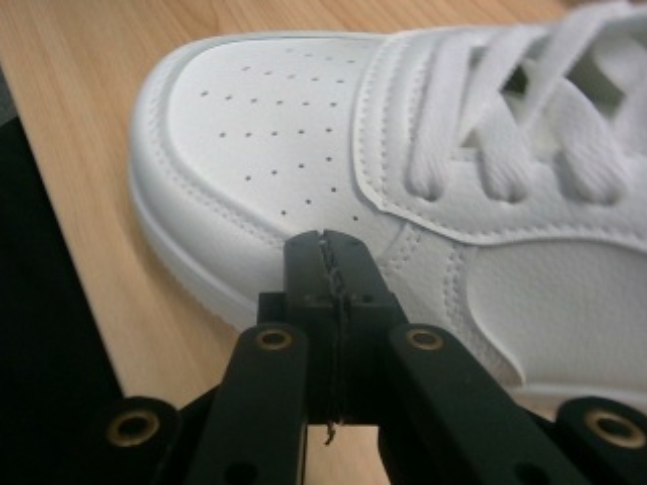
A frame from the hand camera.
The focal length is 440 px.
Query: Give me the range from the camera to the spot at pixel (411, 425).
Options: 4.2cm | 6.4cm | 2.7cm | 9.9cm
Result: 6.4cm
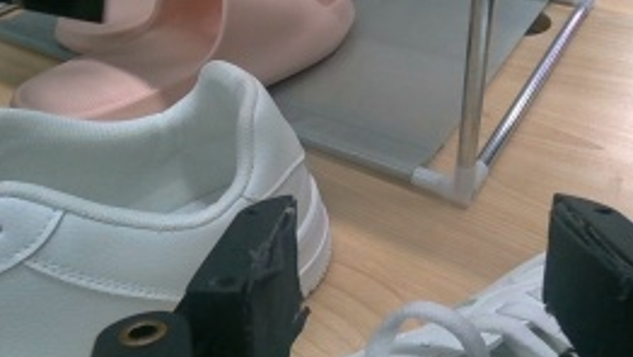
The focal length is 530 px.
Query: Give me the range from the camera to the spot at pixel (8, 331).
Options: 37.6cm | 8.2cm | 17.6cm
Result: 17.6cm
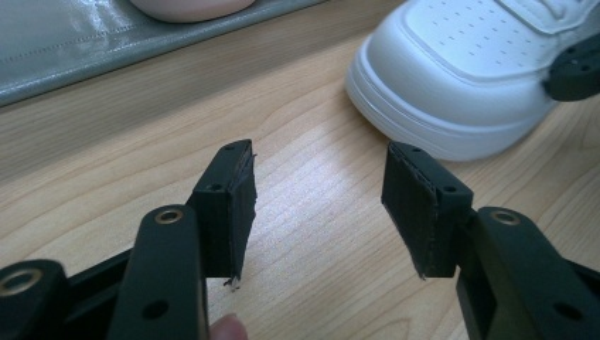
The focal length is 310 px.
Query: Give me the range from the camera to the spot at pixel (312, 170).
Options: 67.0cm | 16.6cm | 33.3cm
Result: 16.6cm
